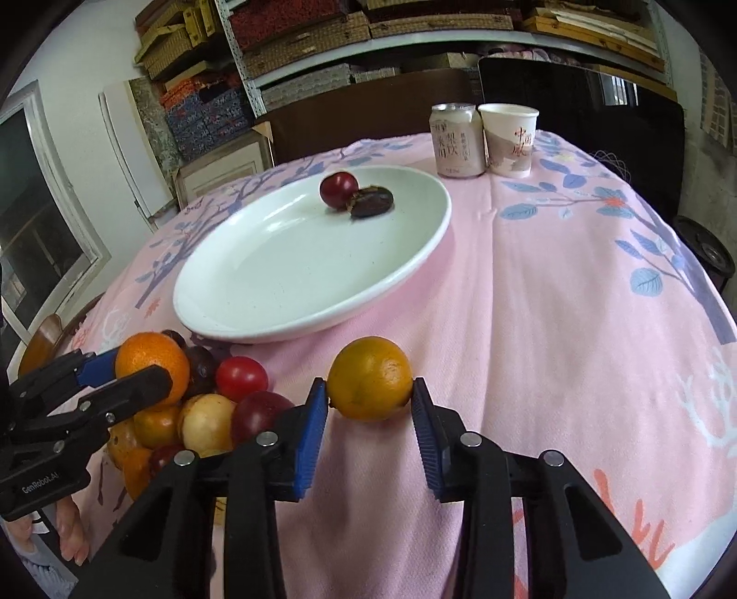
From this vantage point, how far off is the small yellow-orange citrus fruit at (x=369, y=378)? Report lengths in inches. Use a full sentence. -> The small yellow-orange citrus fruit at (x=369, y=378) has a depth from the camera of 4.4 in.
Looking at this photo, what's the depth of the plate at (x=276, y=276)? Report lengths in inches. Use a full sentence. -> The distance between the lens and the plate at (x=276, y=276) is 9.1 in.
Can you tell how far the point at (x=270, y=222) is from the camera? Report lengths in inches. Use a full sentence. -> From where the picture was taken, the point at (x=270, y=222) is about 12.1 in away.
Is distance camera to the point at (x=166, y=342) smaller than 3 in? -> No
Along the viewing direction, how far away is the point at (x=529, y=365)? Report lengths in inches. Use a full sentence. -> The point at (x=529, y=365) is at a depth of 5.1 in.
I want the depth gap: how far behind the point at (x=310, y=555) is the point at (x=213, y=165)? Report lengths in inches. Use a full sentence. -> Depth-wise, the point at (x=213, y=165) exceeds the point at (x=310, y=555) by 38.4 in.
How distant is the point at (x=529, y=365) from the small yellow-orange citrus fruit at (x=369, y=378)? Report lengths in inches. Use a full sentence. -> From the small yellow-orange citrus fruit at (x=369, y=378) to the point at (x=529, y=365) it is 3.3 in.
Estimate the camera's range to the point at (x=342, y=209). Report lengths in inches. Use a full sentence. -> The depth of the point at (x=342, y=209) is 11.5 in.
